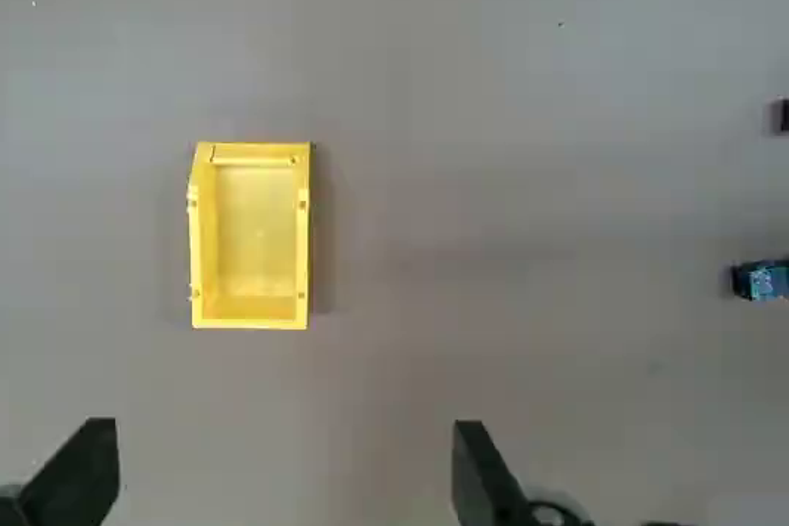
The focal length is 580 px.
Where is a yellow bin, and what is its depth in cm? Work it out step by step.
Position in the image: (248, 188)
Edges: (247, 327), (249, 143)
Size in the image = √((249 − 247)² + (327 − 143)²) = 184 px
Real size ≈ 18.3 cm
Depth = focal length × real size ÷ size in the image = 580 × 18.3 ÷ 184 = 57.7 cm
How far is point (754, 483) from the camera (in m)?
0.677
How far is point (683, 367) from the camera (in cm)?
65.0
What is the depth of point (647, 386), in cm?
65.5
